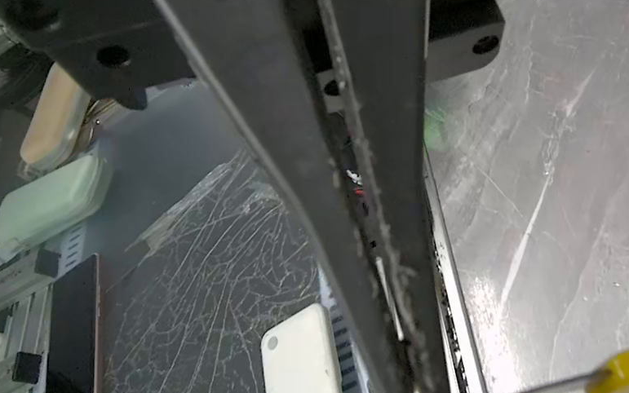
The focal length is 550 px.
Operator: What depth would a depth sensor at the camera report for the spot at pixel 310,105?
Options: 9 cm | 6 cm | 4 cm | 13 cm
Robot: 9 cm
Operator: Farther one, the spot at pixel 393,72 or the spot at pixel 538,279?
Options: the spot at pixel 538,279 | the spot at pixel 393,72
Robot: the spot at pixel 538,279
Operator: How far from the camera would you say the spot at pixel 50,389 is?
Options: 69 cm | 103 cm
Robot: 69 cm
Operator: Depth to the spot at pixel 35,162, please.
Options: 86 cm | 57 cm | 39 cm
Robot: 86 cm
Operator: Give me the depth of the spot at pixel 100,60.
Options: 7 cm | 13 cm
Robot: 13 cm
Operator: For the log: distance between the spot at pixel 35,162 and the spot at pixel 538,279?
Options: 7 cm | 15 cm | 71 cm | 32 cm
Robot: 71 cm
Operator: I need to know: is the spot at pixel 361,237 over 22 cm from the camera?
Options: Yes | No
Robot: No
Operator: I want to know how far the spot at pixel 100,60 is from the spot at pixel 50,389.
Options: 34 cm | 9 cm | 18 cm | 65 cm
Robot: 65 cm
